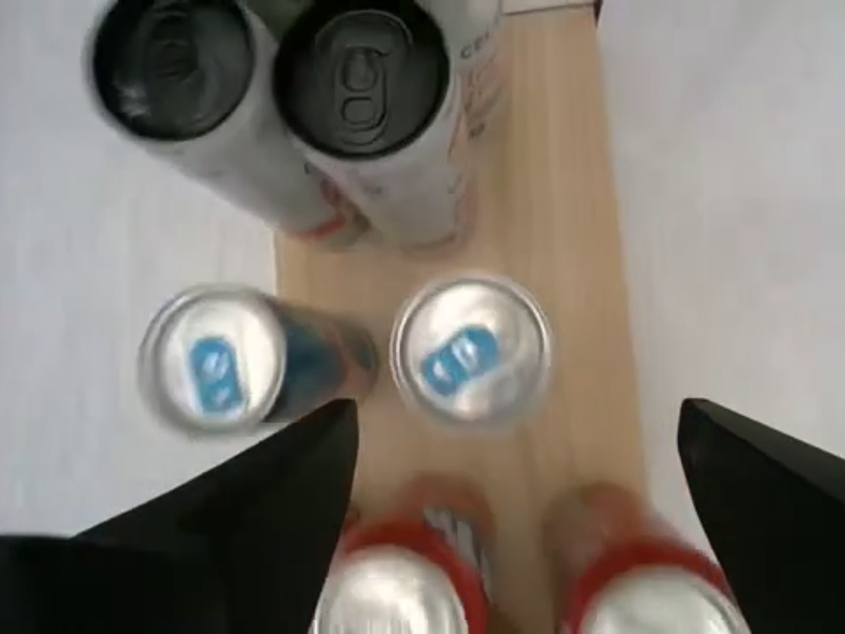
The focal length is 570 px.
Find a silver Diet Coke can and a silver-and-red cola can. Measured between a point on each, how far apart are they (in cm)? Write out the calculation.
Silver Diet Coke can: at (368, 87), depth ≈ 16.3 cm
Silver-and-red cola can: at (180, 55), depth ≈ 16.8 cm
Gap across the image ≈ 5.8 cm
Depth gap = 16.8 - 16.3 = 0.5 cm
Total distance = sqrt(gap across the image^2 + depth gap^2) = sqrt(5.8^2 + 0.5^2) = 5.8 cm
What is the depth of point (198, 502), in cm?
6.5
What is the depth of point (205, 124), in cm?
16.6
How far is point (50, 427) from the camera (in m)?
0.372
